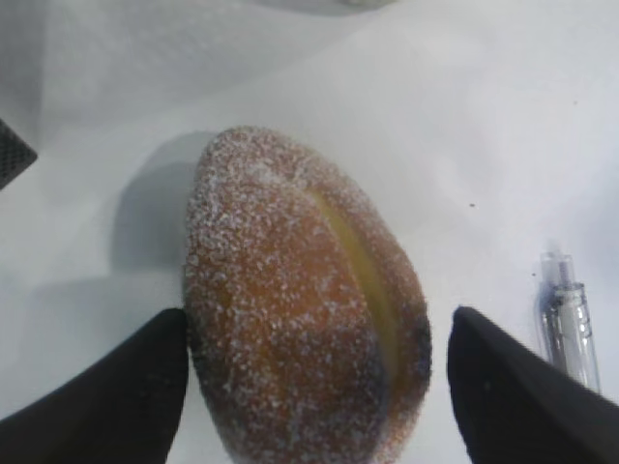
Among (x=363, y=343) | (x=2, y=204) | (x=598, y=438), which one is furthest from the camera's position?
(x=2, y=204)

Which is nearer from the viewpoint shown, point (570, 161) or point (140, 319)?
point (140, 319)

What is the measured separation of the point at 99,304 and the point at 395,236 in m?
0.103

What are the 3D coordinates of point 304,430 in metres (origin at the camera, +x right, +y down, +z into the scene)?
(-0.001, 0.044, 0.097)

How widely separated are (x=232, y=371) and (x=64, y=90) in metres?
0.115

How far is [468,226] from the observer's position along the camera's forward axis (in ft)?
0.593

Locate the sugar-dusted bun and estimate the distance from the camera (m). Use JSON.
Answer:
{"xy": [301, 309], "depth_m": 0.099}

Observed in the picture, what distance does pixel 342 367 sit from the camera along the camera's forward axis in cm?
9.8

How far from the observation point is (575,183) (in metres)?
0.191

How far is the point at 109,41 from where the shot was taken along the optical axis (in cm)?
16.4

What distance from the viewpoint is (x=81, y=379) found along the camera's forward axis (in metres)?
0.086

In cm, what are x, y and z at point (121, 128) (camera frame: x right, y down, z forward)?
(-6.4, -3.0, 16.1)

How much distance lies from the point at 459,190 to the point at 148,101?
0.385 ft

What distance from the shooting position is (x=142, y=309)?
156 millimetres

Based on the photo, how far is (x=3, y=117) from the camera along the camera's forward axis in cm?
15.5

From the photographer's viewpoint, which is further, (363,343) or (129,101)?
(129,101)

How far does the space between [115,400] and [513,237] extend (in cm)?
15.3

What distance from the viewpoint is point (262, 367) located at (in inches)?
3.85
